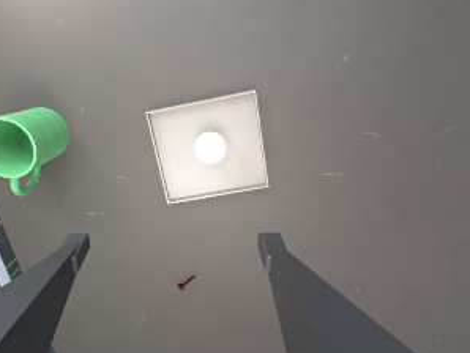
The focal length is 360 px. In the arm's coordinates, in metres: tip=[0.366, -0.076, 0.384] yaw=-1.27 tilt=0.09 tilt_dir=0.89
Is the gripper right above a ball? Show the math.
Ball: pixel (210, 148)
Spot straight below the gripper: (199, 127)
Gap right in the image ≈ 0.016 m
Gap up in the image ≈ -0.020 m
Image right, in the arm's axes = (cos(yaw), sin(yaw)) = (cos(-1.27), sin(-1.27)) = (0.296, -0.955)
Image up, in the arm's axes = (-sin(yaw), cos(yaw)) = (0.955, 0.296)
Move = gap right × image right + gap up × image up = 0.016 × (0.296, -0.955) + (-0.020) × (0.955, 0.296) = (-0.014, -0.021) m
New position = tip + move = (0.366, -0.076) + (-0.014, -0.021) = (0.352, -0.097) m
Length of the move = √((-0.014)² + (-0.021)²) = 0.025 m
Lined up (within 0.02 m)? 0.025 ≥ 0.02, so no
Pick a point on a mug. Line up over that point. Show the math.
Mug: pixel (16, 147)
Spot straight below the gripper: (199, 127)
Gap right in the image ≈ -0.247 m
Gap up in the image ≈ -0.022 m
Image right, in the arm's axes = (cos(yaw), sin(yaw)) = (cos(-1.27), sin(-1.27)) = (0.296, -0.955)
Image up, in the arm's axes = (-sin(yaw), cos(yaw)) = (0.955, 0.296)
Move = gap right × image right + gap up × image up = -0.247 × (0.296, -0.955) + (-0.022) × (0.955, 0.296) = (-0.094, 0.229) m
New position = tip + move = (0.366, -0.076) + (-0.094, 0.229) = (0.272, 0.153) m
Length of the move = √((-0.094)² + 0.229²) = 0.248 m
Lined up already (within 0.02 m)? 0.248 ≥ 0.02, so no
